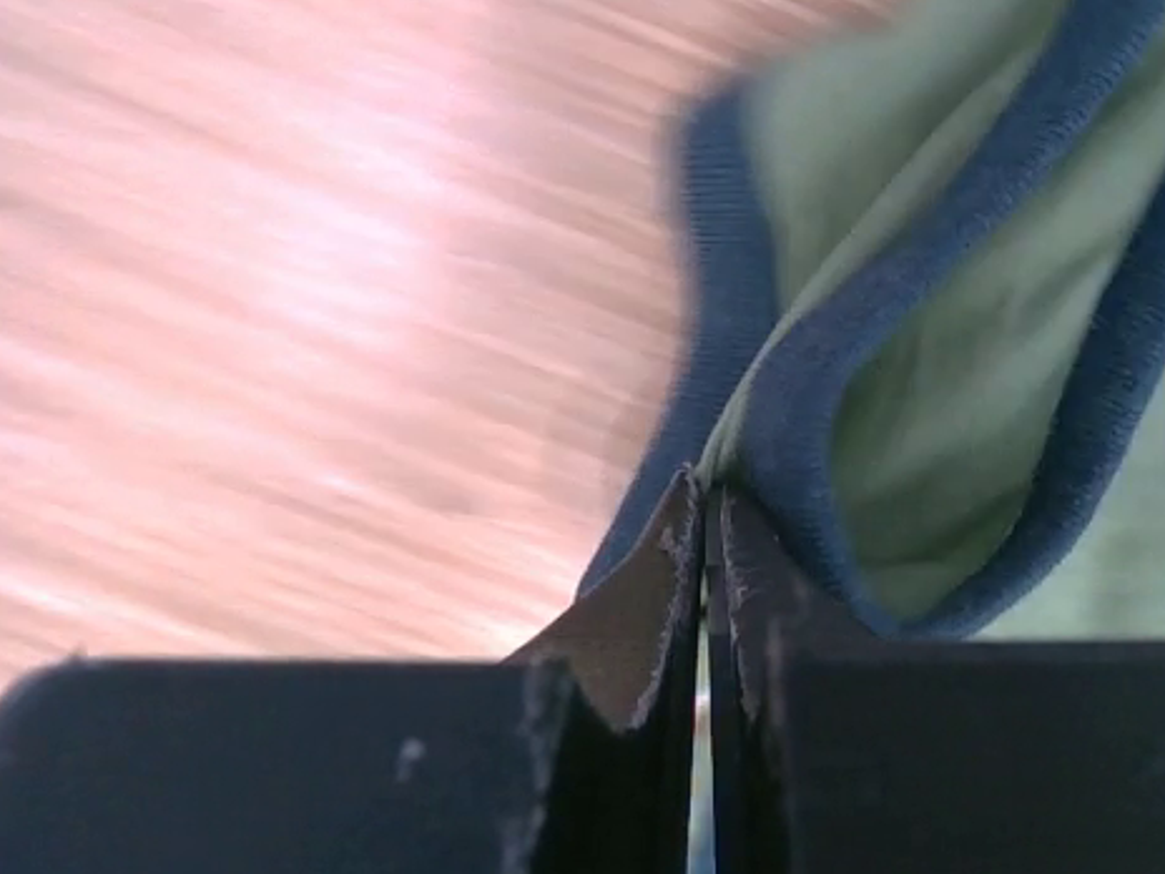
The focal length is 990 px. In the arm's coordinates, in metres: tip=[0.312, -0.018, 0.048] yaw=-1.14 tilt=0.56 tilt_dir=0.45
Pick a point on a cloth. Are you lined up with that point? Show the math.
Cloth: pixel (1113, 272)
Spot straight below the gripper: (714, 435)
Offset right in the picture ≈ 0.070 m
Offset up in the picture ≈ 0.028 m
Picture right, in the arm's axes = (cos(yaw), sin(yaw)) = (cos(-1.14), sin(-1.14)) = (0.418, -0.909)
Picture up, in the arm's axes = (-sin(yaw), cos(yaw)) = (0.909, 0.418)
Move = offset right × picture right + offset up × picture up = 0.070 × (0.418, -0.909) + 0.028 × (0.909, 0.418) = (0.055, -0.052) m
Target = tip + move = (0.312, -0.018) + (0.055, -0.052) = (0.367, -0.070) m
Distance to move = √(0.055² + (-0.052)²) = 0.076 m
Lined up (within 0.02 m)? 0.076 ≥ 0.02, so no
